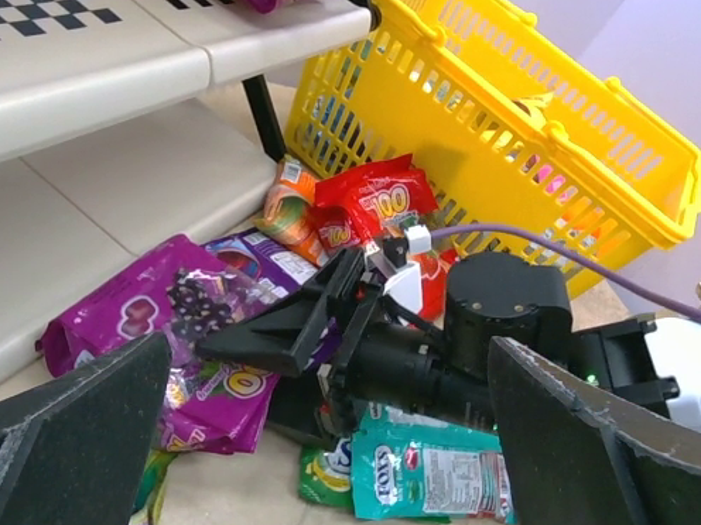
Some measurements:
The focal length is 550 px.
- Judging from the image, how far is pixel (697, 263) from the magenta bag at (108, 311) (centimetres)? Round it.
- about 82cm
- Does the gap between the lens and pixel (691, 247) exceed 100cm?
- no
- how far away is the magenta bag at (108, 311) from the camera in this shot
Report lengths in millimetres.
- about 371mm
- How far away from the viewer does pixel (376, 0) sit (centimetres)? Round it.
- about 53cm
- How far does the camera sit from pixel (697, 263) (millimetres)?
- about 815mm
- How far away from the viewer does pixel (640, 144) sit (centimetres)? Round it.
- about 72cm
